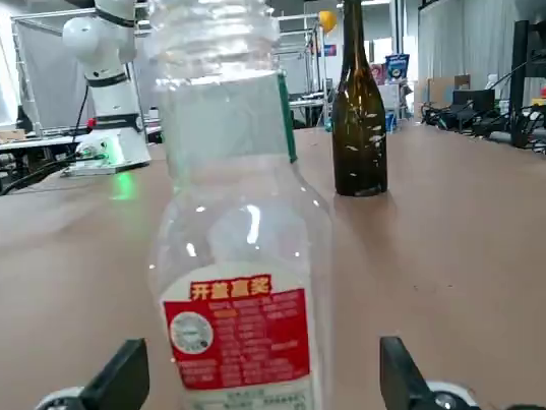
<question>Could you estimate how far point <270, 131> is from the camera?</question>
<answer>11.2 cm</answer>
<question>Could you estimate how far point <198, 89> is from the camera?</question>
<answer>10.5 cm</answer>
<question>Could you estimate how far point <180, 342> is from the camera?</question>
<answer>11.4 cm</answer>
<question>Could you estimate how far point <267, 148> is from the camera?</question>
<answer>11.1 cm</answer>
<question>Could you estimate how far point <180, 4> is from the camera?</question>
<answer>10.6 cm</answer>
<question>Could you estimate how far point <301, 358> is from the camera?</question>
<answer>11.4 cm</answer>
